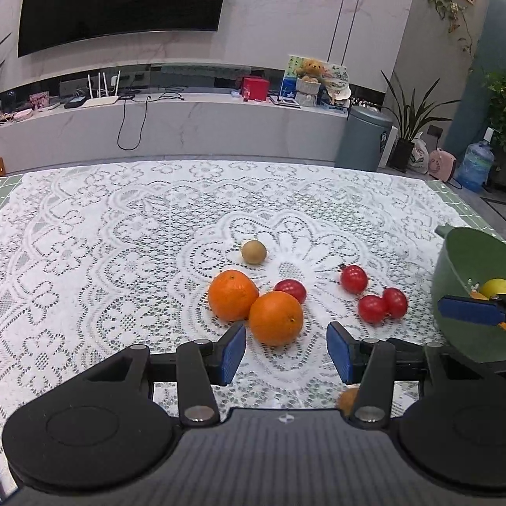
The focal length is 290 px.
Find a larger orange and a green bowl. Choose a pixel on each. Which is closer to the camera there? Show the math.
Larger orange: at (231, 296), depth ≈ 24.1 cm
Green bowl: at (473, 255), depth ≈ 34.6 cm
Comparison: 24.1 < 34.6
Closer: larger orange
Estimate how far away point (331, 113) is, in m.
1.507
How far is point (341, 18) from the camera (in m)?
1.294
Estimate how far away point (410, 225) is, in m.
0.467
